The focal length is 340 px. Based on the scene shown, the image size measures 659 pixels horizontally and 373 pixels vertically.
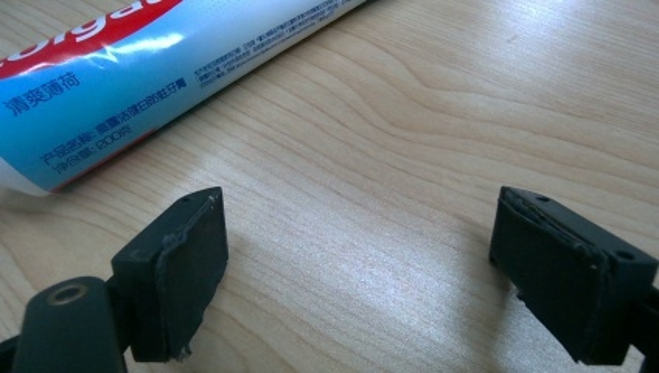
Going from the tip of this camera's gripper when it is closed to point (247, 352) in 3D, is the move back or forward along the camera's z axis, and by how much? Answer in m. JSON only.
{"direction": "back", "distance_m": 0.020}

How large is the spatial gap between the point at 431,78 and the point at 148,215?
11.9 cm

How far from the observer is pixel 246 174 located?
0.388ft

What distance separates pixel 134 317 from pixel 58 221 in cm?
7.4

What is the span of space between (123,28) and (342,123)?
0.253 ft

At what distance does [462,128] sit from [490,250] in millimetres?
49

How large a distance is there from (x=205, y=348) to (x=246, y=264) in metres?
0.025

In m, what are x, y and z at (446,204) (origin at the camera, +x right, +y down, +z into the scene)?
(0.039, 0.006, 0.112)

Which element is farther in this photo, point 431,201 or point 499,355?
point 431,201

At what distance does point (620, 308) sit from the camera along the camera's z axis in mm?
56

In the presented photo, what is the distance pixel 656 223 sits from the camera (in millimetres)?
108

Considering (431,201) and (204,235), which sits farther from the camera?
(431,201)

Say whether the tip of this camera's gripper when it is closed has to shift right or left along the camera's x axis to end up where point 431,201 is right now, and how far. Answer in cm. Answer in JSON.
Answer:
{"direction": "right", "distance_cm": 2.5}

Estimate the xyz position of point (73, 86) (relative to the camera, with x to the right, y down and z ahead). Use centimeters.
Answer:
(-7.2, -2.8, 9.5)

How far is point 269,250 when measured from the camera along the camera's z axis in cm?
10.5

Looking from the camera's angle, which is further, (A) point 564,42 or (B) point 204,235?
(A) point 564,42

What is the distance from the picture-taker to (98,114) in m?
0.099

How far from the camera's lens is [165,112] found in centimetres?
11.4

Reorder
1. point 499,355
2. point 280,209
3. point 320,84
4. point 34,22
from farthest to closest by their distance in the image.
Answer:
point 34,22
point 320,84
point 280,209
point 499,355

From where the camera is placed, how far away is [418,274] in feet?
0.333

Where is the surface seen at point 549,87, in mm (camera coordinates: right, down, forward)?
(89, -40, 136)

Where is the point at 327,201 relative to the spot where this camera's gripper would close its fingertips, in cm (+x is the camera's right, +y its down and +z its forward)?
(-0.9, -0.1, 0.1)

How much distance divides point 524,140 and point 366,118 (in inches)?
2.31

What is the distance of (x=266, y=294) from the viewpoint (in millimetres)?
99

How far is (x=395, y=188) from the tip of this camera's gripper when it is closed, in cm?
1.5

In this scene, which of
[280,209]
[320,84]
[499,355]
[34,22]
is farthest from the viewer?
[34,22]

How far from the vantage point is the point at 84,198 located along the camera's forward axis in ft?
0.375
